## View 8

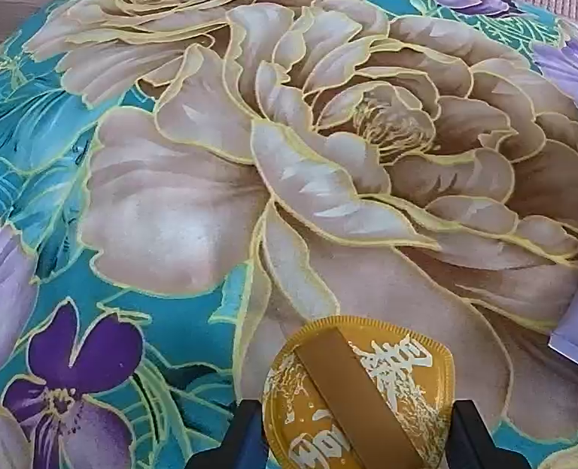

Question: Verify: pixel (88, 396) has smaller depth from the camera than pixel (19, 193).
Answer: yes

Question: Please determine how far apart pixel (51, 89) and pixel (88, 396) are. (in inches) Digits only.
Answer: 7.4

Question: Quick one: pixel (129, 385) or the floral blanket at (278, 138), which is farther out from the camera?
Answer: floral blanket at (278, 138)

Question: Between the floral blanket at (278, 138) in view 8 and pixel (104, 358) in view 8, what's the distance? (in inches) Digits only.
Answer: 4.8

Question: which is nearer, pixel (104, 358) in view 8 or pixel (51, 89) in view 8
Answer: pixel (104, 358) in view 8

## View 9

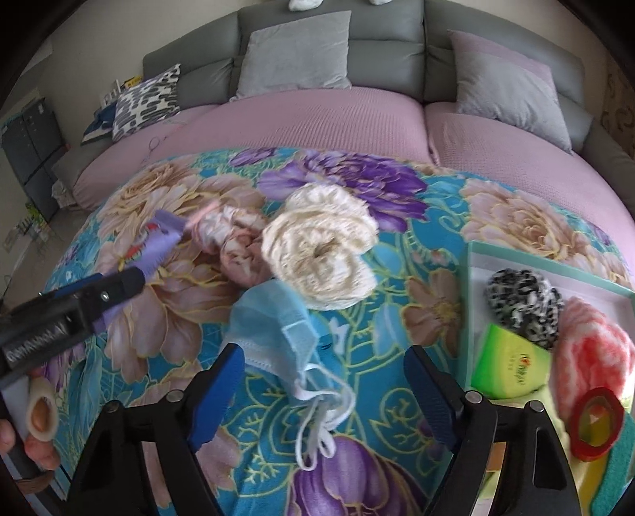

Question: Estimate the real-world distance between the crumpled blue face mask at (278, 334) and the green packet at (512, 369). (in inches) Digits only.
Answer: 6.0

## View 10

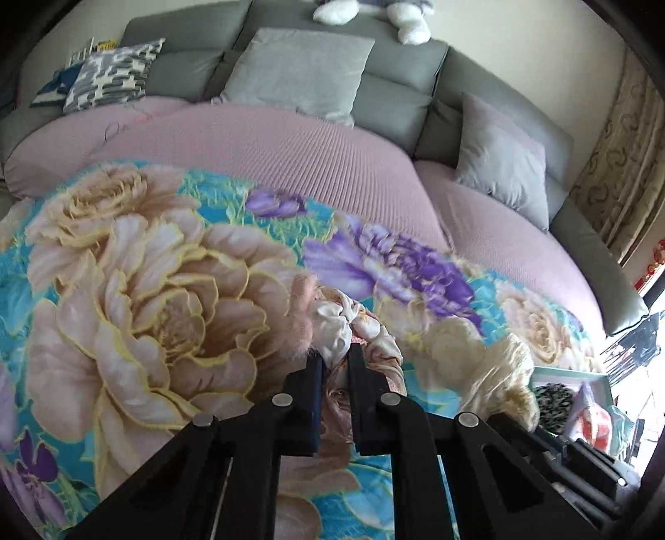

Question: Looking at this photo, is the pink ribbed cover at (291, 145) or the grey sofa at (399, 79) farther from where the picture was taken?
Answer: grey sofa

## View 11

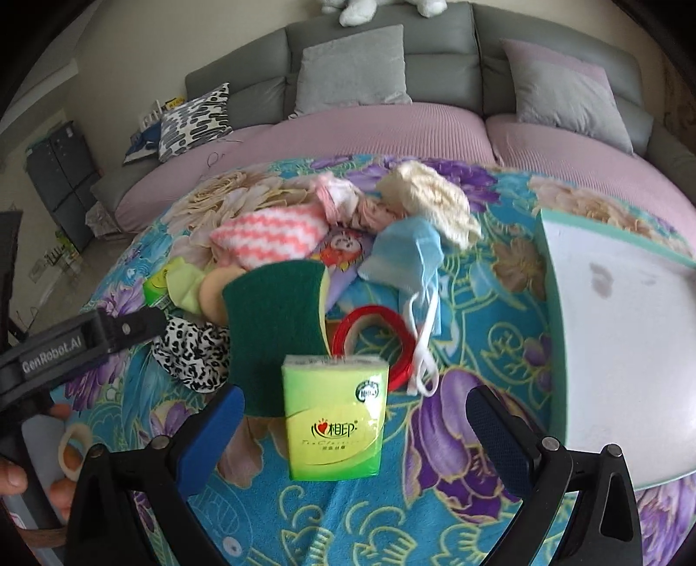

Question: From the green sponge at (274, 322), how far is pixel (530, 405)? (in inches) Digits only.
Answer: 6.6

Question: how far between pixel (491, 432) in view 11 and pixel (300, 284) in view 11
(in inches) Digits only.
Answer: 5.2

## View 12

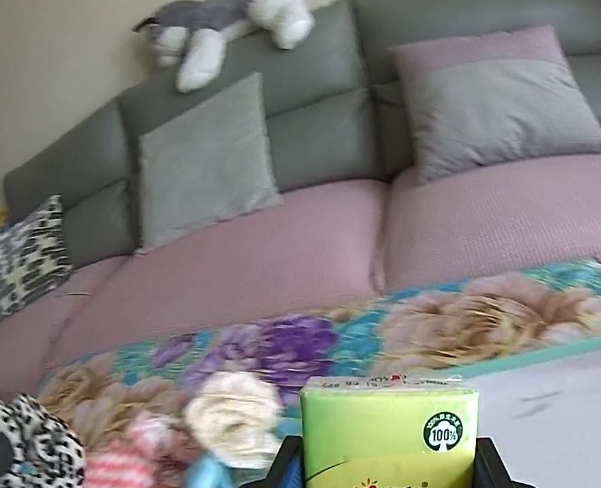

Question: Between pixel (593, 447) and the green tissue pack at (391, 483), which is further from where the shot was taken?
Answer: pixel (593, 447)

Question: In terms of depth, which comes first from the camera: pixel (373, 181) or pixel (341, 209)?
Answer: pixel (341, 209)

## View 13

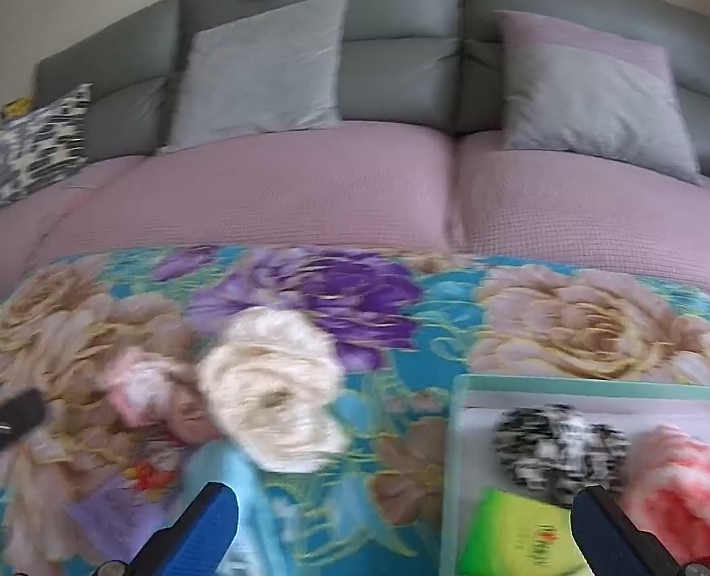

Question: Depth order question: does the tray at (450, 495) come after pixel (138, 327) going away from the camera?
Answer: no

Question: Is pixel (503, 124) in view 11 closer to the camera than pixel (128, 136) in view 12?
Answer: yes

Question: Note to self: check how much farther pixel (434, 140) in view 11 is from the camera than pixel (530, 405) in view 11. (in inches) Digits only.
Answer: 11.0

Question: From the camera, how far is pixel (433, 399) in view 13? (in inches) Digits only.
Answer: 9.7

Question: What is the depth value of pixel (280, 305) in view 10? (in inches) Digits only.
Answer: 7.6

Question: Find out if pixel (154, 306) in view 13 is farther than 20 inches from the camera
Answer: no

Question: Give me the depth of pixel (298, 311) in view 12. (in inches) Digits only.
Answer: 22.1

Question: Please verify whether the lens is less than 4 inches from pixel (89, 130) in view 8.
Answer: no

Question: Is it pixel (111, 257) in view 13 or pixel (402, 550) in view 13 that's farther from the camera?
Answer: pixel (111, 257) in view 13

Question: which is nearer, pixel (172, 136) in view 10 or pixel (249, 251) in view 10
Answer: pixel (249, 251) in view 10

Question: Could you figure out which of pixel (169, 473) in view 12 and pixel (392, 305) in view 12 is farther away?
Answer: pixel (392, 305) in view 12

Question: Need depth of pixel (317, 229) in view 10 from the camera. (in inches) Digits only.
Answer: 10.3

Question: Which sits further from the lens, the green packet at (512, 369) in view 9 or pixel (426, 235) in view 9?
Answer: pixel (426, 235) in view 9

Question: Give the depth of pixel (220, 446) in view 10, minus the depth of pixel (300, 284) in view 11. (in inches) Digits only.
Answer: -4.1

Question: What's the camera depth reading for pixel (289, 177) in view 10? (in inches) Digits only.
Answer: 13.2

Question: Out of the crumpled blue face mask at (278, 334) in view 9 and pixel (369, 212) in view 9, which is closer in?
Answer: crumpled blue face mask at (278, 334) in view 9

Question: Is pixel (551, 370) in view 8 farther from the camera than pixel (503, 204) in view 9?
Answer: no

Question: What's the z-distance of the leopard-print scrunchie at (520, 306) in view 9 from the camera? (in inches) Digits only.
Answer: 4.8

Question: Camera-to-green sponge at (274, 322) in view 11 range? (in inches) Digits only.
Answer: 6.1

